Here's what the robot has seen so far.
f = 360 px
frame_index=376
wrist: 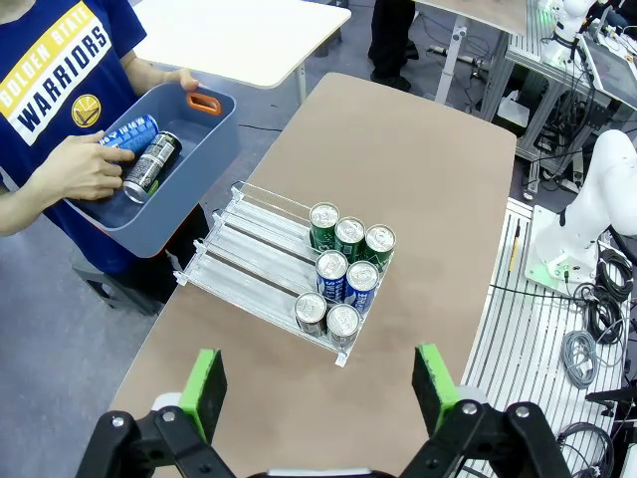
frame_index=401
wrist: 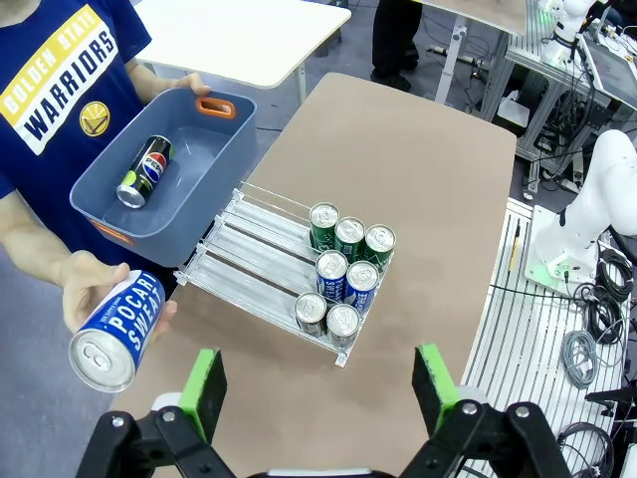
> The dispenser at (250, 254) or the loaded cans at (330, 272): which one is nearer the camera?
the loaded cans
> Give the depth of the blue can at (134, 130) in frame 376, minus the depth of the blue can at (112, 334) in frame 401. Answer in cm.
30.2cm
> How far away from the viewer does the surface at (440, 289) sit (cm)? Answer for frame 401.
69.6cm
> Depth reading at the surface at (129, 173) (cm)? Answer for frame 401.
48.6cm
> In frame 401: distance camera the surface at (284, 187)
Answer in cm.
81.7cm
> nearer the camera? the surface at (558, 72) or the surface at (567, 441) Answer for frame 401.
the surface at (567, 441)
